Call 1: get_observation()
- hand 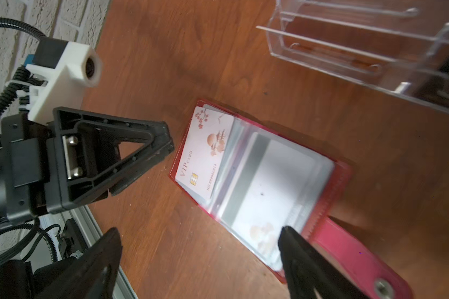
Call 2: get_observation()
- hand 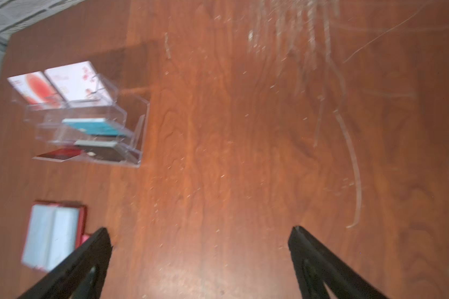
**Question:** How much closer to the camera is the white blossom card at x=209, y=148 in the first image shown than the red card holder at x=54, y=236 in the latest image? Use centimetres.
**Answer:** 12 centimeters

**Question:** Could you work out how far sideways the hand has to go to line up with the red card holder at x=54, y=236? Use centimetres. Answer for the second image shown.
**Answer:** left: 25 centimeters

